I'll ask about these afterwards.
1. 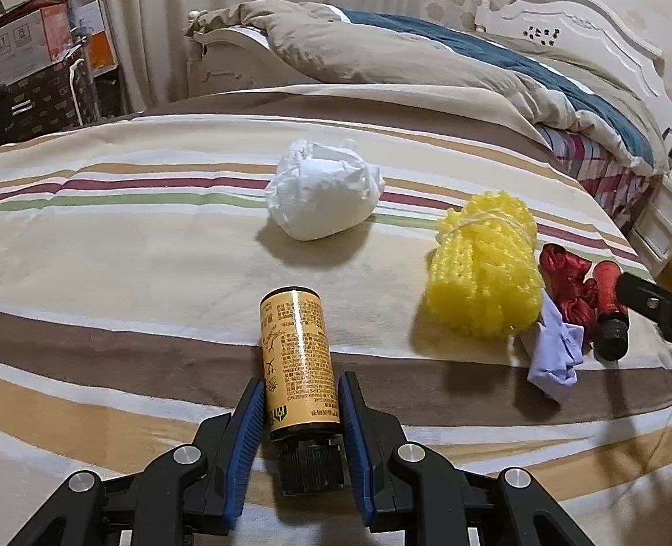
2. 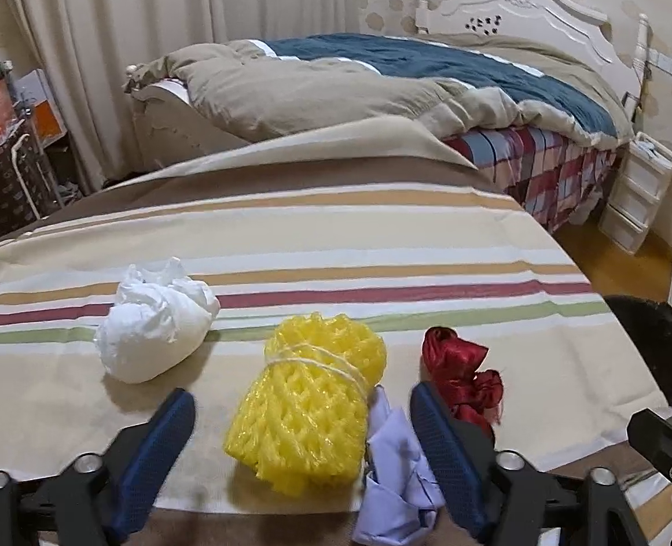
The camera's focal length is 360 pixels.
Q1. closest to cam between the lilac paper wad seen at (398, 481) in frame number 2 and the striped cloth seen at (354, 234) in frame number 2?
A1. lilac paper wad

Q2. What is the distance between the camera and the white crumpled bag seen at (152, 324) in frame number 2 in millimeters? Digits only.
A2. 136

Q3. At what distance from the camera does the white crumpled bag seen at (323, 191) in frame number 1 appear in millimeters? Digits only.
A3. 160

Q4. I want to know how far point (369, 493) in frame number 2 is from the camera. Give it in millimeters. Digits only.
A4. 105

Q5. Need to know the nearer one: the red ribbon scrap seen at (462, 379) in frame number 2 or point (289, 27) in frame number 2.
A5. red ribbon scrap seen at (462, 379) in frame number 2

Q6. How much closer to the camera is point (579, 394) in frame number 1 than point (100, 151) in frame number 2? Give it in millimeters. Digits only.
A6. 1313

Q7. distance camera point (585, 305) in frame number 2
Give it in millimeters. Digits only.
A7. 205

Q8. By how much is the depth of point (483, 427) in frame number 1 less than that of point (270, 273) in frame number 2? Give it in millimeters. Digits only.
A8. 96

